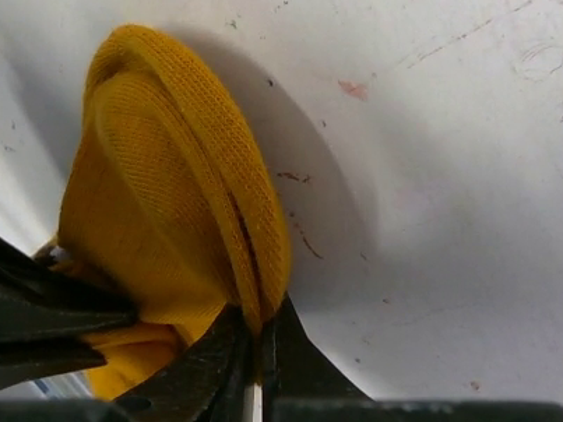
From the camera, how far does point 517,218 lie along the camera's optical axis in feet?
0.31

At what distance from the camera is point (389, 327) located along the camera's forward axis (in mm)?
130

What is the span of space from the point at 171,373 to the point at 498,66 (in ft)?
0.23

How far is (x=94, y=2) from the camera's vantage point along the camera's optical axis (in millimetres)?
127

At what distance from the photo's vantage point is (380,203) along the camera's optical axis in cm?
11.1

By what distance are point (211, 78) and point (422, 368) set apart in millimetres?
83

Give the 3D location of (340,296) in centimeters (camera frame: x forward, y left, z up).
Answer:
(13.5, -1.4, -2.1)

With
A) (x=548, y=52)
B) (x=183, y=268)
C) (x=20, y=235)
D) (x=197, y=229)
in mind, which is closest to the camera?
(x=548, y=52)

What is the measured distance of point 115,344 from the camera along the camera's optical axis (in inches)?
6.81

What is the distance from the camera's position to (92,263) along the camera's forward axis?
7.10 inches

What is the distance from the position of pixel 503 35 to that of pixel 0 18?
135 millimetres

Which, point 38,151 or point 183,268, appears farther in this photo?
point 38,151

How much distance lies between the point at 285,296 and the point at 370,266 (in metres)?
0.02

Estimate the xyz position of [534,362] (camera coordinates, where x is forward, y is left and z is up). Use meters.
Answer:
(0.110, -0.051, -0.031)

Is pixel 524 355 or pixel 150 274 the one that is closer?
pixel 524 355

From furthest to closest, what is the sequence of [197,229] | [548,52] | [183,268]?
[183,268] → [197,229] → [548,52]

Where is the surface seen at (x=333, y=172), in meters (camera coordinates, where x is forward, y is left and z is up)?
(0.114, -0.011, 0.008)

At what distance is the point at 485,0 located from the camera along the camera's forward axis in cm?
7.9

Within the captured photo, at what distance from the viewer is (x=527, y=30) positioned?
0.255 ft

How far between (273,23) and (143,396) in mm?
68

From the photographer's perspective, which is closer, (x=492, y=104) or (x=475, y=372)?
(x=492, y=104)

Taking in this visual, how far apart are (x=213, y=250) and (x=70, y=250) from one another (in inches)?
2.89

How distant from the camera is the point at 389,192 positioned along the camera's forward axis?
0.354ft
